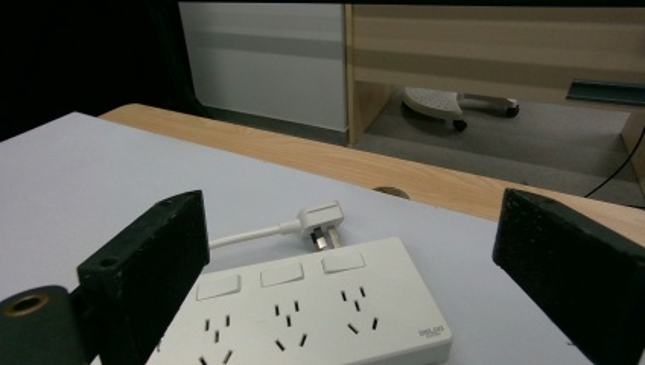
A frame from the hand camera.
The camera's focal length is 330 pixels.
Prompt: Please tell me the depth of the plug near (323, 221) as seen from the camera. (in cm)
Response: about 26.7 cm

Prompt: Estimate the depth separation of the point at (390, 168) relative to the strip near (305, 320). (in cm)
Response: about 20.8 cm

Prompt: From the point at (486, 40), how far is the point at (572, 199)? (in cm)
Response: about 101.9 cm

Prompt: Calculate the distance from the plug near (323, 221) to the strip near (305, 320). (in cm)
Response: about 8.4 cm

